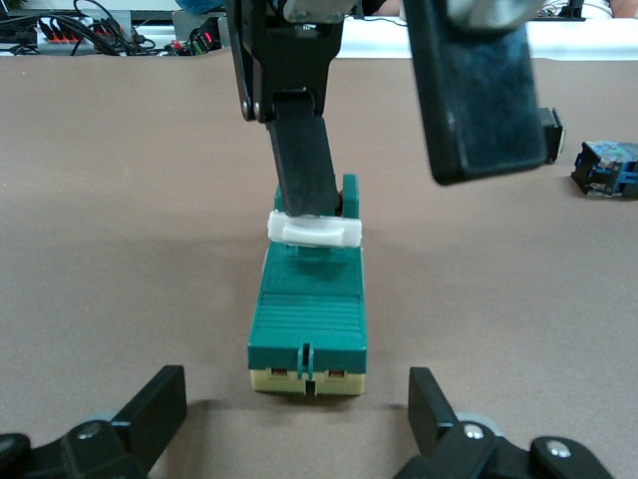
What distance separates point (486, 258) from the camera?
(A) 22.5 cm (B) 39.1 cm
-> (A)
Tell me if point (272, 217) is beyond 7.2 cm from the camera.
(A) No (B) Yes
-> (B)
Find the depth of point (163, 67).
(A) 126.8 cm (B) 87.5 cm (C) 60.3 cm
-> (C)
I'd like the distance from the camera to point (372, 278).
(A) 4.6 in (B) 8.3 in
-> (B)
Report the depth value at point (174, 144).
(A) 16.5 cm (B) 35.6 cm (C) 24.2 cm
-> (B)
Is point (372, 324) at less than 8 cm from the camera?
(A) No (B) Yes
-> (A)
